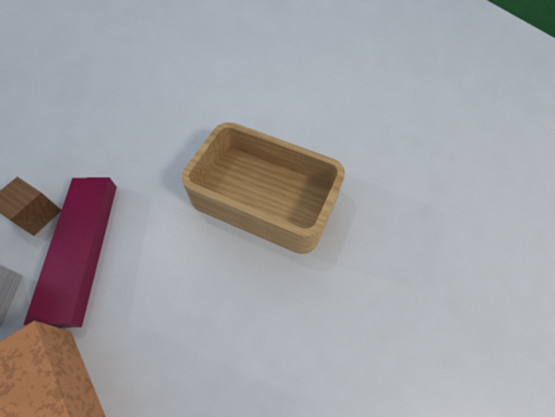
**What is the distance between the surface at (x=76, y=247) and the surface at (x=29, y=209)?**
about 50 millimeters

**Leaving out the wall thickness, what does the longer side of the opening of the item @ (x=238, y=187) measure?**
about 108 millimeters

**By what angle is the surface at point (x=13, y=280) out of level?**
about 90 deg

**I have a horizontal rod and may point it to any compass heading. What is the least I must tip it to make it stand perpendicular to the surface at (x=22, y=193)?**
about 90 deg

